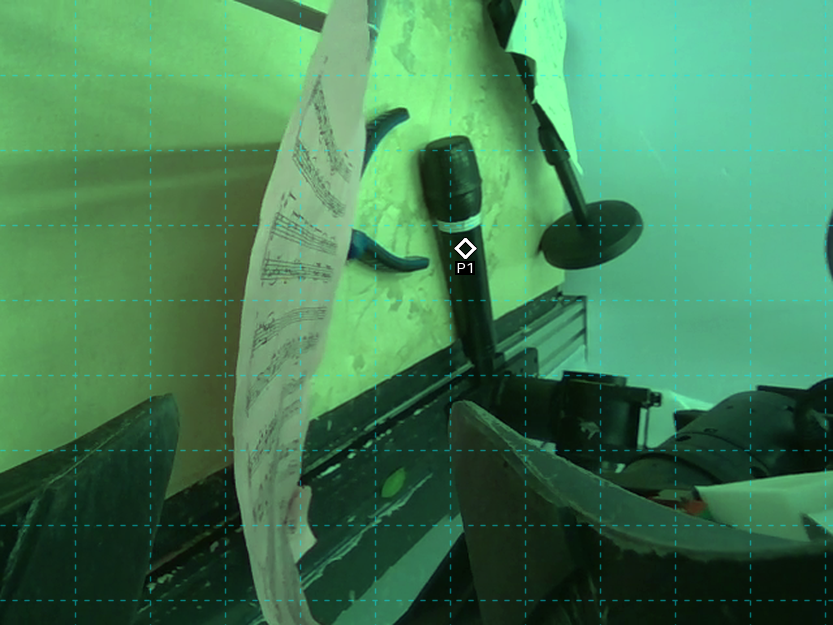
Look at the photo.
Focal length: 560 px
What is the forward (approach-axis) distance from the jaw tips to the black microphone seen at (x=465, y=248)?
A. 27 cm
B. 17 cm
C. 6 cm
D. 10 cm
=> A. 27 cm
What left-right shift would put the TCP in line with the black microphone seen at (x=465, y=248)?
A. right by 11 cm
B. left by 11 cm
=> A. right by 11 cm
